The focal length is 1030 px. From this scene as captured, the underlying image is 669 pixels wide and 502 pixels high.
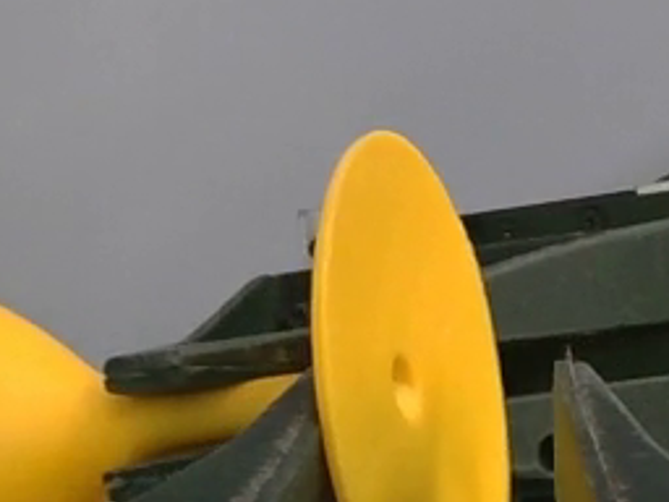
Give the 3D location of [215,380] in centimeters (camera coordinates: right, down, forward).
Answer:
(-1.8, 2.0, 16.2)

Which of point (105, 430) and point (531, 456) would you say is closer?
point (105, 430)

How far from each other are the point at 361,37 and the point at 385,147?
450 millimetres

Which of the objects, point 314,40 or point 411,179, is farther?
point 314,40

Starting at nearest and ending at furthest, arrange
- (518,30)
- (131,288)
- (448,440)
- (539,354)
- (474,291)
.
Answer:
(448,440) < (474,291) < (539,354) < (518,30) < (131,288)

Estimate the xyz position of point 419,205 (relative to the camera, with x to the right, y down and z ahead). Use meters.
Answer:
(0.013, -0.007, 0.157)

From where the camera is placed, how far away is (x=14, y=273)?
70.0 cm

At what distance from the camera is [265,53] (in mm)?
595

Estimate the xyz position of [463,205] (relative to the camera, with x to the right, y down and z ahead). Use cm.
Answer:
(8.5, -3.0, 66.4)

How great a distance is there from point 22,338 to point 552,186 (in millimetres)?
515

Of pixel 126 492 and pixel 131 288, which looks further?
pixel 131 288

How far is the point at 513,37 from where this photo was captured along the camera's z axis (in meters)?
0.584

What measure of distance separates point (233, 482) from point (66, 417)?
0.246ft

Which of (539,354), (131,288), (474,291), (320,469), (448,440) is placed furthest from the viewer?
(131,288)

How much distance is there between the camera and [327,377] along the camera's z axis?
120 mm

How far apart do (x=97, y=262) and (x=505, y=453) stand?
1.817ft

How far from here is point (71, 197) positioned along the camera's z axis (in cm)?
66.1

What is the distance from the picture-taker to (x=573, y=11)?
57.1cm

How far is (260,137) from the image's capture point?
632 millimetres

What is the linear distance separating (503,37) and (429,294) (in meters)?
0.455

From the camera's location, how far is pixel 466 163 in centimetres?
64.1

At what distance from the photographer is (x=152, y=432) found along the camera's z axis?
0.162m
